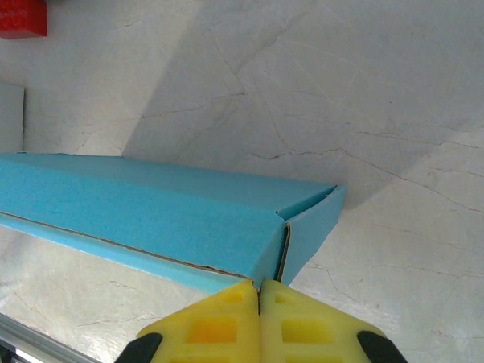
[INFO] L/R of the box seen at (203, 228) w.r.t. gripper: left
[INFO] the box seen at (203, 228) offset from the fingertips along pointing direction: 2.2 centimetres
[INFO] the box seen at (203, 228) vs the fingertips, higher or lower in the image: higher
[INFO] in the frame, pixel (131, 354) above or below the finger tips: below
